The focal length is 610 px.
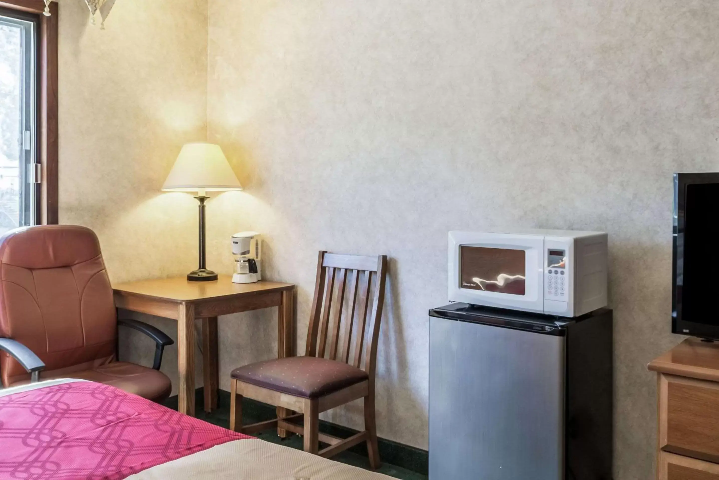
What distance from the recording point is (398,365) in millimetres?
3012

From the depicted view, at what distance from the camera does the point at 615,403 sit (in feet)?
7.84

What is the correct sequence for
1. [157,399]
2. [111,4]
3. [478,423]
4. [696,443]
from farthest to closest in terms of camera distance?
1. [111,4]
2. [157,399]
3. [478,423]
4. [696,443]

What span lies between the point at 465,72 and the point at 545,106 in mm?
420

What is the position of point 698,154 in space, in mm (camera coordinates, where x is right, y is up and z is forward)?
(1212, 304, 2184)

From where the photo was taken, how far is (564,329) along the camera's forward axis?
201 centimetres

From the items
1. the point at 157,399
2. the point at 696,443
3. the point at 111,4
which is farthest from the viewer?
the point at 111,4

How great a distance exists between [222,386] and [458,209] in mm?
1951

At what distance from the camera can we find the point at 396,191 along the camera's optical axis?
2992 millimetres

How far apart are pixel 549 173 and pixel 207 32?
2.41 meters

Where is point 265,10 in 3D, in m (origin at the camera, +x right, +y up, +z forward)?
(-0.54, 1.32, 3.51)

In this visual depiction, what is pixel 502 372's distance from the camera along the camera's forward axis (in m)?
2.13

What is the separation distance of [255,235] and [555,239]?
196cm

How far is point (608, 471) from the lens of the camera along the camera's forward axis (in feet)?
7.73

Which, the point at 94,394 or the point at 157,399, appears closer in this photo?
the point at 94,394

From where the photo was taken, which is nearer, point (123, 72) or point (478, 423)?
point (478, 423)

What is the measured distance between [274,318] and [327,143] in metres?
1.07

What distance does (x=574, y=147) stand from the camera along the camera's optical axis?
2451mm

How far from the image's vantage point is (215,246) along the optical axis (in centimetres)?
384

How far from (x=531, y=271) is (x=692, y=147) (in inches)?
29.2

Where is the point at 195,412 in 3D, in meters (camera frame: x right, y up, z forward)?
(-0.97, -1.02, 3.63)

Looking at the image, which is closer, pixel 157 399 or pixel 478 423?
pixel 478 423

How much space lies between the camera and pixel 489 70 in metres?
2.66
